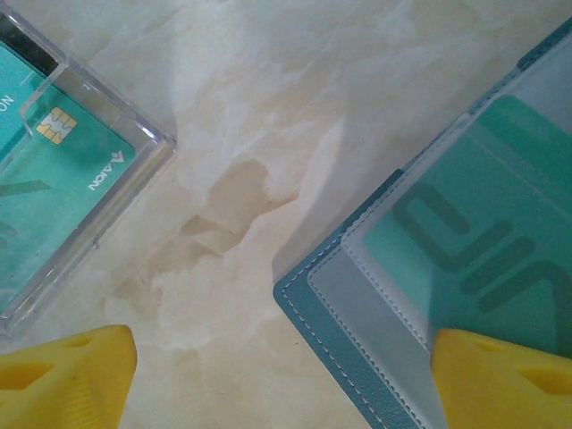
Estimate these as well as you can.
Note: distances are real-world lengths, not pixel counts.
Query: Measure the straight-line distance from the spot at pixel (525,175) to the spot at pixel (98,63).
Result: about 0.186 metres
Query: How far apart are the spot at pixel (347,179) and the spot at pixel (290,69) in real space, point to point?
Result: about 0.054 metres
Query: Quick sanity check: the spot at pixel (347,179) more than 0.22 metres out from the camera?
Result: no
